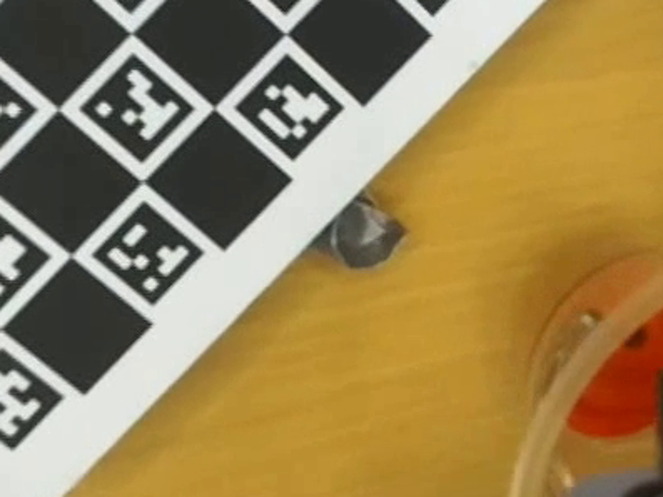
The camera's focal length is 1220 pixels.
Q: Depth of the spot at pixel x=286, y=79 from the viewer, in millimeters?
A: 250 millimeters
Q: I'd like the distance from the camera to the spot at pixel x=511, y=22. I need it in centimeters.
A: 24.6 centimeters
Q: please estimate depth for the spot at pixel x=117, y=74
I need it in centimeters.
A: 25.1 centimeters
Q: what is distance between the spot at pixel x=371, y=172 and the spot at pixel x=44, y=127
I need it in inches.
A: 2.4 inches
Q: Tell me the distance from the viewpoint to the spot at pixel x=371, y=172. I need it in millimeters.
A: 252 millimeters
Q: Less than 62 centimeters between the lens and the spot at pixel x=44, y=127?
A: Yep
